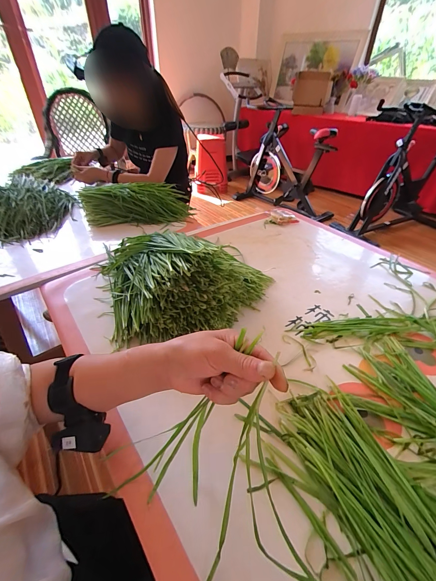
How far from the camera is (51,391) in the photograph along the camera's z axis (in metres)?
0.321

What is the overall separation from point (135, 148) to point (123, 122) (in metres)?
0.107

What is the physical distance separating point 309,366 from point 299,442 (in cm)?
13.0

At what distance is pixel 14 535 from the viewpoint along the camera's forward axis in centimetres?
23.5

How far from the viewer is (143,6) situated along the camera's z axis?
6.659 ft

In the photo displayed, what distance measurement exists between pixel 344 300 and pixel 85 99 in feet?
7.207

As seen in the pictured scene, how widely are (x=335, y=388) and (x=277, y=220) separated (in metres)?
0.597

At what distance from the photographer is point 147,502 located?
0.306 metres

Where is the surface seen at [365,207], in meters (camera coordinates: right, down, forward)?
(1.204, -0.673, 2.222)

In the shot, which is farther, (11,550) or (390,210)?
(390,210)

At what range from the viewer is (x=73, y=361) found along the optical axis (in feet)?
1.090

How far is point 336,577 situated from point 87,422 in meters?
0.295

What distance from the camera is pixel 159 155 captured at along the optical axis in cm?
107.0

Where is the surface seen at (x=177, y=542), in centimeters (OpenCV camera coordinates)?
(-4.2, 25.8, 27.9)

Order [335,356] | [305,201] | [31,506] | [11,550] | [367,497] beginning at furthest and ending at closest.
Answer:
[305,201] → [335,356] → [367,497] → [31,506] → [11,550]

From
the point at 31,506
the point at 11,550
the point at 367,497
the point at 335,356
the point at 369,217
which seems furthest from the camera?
the point at 369,217

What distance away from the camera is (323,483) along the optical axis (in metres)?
0.315

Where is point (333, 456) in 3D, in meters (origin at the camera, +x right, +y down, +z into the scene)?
(0.140, 0.202, 0.332)

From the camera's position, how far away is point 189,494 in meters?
0.313

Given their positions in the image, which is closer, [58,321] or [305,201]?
[58,321]

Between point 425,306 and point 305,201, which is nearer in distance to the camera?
point 425,306

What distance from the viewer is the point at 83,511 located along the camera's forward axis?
39.7cm

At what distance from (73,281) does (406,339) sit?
27.30 inches
